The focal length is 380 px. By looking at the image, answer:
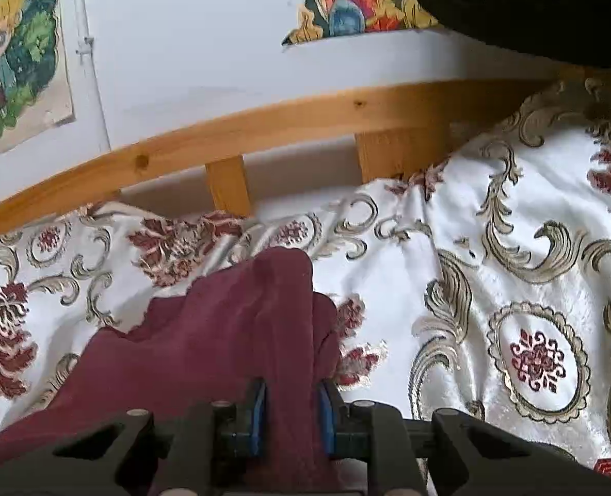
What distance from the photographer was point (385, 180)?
17.37 inches

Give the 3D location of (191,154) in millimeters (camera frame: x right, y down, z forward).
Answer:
(-147, -125, 475)

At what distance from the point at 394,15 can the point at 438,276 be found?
1.351ft

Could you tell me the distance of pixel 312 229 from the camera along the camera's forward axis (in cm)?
41.1

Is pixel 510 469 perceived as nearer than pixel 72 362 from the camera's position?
Yes

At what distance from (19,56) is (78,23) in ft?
0.464

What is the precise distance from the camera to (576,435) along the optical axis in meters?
0.147

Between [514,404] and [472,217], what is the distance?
0.171 metres

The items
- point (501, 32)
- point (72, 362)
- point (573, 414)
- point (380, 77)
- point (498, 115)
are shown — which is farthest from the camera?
point (380, 77)

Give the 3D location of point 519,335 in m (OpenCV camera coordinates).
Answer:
(0.136, 0.051, 0.210)

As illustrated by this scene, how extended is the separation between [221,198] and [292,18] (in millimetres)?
280

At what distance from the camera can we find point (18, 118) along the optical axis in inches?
20.66

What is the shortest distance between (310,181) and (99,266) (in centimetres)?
29.0

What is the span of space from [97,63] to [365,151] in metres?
0.447

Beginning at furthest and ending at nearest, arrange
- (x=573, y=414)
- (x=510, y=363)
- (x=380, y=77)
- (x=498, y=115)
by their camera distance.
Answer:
(x=380, y=77) → (x=498, y=115) → (x=510, y=363) → (x=573, y=414)

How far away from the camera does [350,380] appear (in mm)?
217

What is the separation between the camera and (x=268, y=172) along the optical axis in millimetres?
491

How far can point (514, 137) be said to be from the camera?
1.095 feet

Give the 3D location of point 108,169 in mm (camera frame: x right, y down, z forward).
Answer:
(-277, -119, 487)

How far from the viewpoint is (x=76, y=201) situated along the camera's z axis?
49.9 centimetres

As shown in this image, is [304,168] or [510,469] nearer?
[510,469]

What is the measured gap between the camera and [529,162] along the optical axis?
0.986ft

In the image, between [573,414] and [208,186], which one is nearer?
[573,414]
